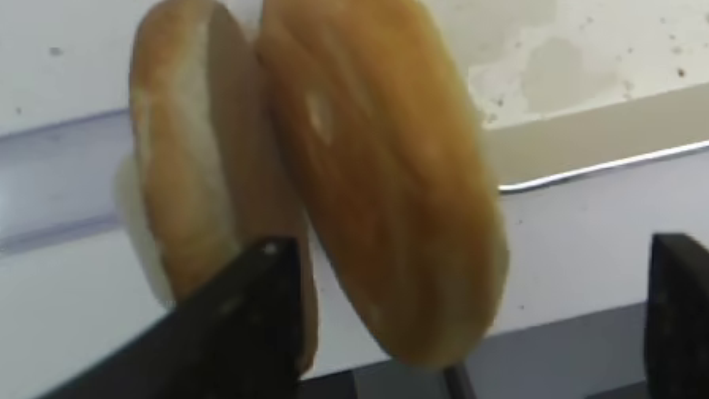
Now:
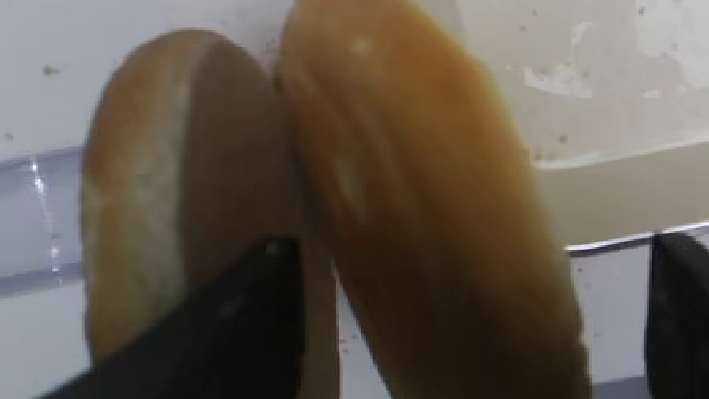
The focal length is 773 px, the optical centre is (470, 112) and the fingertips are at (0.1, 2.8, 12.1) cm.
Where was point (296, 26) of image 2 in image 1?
out of view
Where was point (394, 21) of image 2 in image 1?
out of view
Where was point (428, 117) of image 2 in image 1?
[384, 33]
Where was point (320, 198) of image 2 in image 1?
[294, 138]
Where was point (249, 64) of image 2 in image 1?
[238, 30]
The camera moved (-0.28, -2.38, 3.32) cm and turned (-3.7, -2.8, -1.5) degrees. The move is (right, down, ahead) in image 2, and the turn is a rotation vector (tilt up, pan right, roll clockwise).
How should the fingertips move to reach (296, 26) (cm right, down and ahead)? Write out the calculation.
In image 1: out of view, so can't triangulate
Estimated depth: about 13.7 cm
Right of the camera = (x - centre x) * depth / focal length = (296 - 470) * 13.7 / 773 = -3.1 cm
Down from the camera = (y - centre y) * depth / focal length = (26 - 112) * 13.7 / 773 = -1.5 cm
From the fingertips = (right, down, depth) - fingertips = (-3.1, -1.5, 13.7) - (0.1, 2.8, 12.1) = (-3.2, -4.3, 1.6) cm
If I closed now, would that point be between the fingertips? no
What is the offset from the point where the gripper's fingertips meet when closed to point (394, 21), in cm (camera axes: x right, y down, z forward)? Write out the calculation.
In image 1: out of view, so can't triangulate
Estimated depth: about 11.6 cm
Right of the camera = (x - centre x) * depth / focal length = (394 - 470) * 11.6 / 773 = -1.1 cm
Down from the camera = (y - centre y) * depth / focal length = (21 - 112) * 11.6 / 773 = -1.4 cm
From the fingertips = (right, down, depth) - fingertips = (-1.1, -1.4, 11.6) - (0.1, 2.8, 12.1) = (-1.2, -4.2, -0.5) cm
If I closed now, would that point be between the fingertips? no
